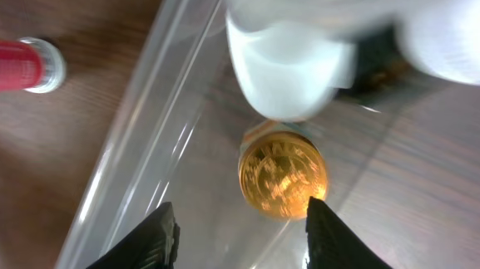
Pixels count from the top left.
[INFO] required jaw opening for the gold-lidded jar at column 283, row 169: 3.8cm
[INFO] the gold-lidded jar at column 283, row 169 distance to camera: 11.8cm
